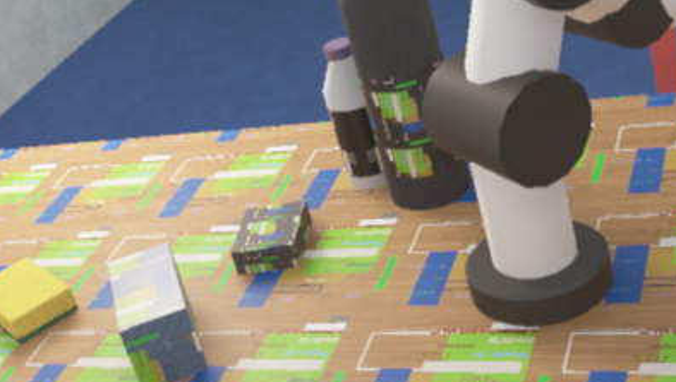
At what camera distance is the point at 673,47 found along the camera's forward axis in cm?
240.2

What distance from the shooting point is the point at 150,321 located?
1.091 metres

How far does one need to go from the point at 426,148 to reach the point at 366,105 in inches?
3.01

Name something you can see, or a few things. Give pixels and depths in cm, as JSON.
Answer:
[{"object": "sponge", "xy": [24, 300], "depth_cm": 126.2}, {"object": "bottle", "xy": [350, 119], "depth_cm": 130.8}, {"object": "box", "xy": [271, 237], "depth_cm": 125.2}]

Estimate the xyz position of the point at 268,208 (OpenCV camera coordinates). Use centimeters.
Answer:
(-7.5, 1.8, 130.8)

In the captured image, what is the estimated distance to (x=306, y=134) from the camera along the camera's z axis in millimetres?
1511

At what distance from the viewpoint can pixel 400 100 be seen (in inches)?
47.96

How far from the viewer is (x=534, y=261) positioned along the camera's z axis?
1057 millimetres

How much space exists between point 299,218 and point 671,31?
53.07 inches

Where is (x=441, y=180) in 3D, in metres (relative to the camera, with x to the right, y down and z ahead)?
(0.106, -0.011, 1.265)

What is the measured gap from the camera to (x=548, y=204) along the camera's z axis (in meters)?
1.037

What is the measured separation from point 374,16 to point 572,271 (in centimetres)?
31.0

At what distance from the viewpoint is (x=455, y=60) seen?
1.037m

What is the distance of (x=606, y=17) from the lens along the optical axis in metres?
1.152

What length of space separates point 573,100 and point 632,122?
0.361 m
